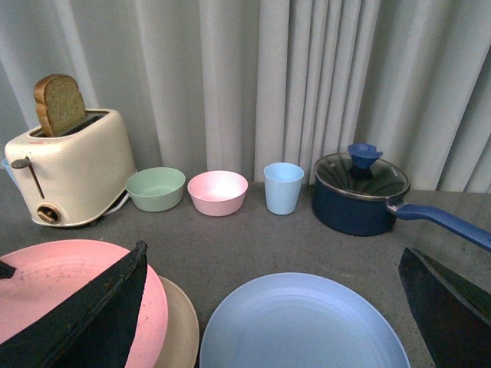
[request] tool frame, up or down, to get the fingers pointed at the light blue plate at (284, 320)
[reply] down
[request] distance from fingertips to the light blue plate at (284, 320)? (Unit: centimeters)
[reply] ~32.0 cm
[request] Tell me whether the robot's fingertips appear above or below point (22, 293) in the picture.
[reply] above
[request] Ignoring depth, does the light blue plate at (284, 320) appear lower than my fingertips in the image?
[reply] yes
